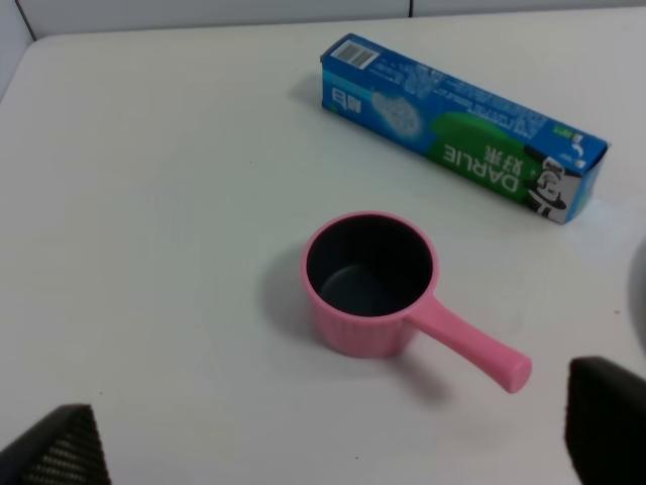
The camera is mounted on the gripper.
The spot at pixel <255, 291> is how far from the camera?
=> 45.3 cm
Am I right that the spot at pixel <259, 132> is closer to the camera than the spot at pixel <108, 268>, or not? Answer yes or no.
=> no
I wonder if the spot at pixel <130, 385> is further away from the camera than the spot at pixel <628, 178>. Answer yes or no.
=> no
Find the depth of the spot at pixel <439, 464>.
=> 37.1 cm
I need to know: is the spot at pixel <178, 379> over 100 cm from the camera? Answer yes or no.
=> no
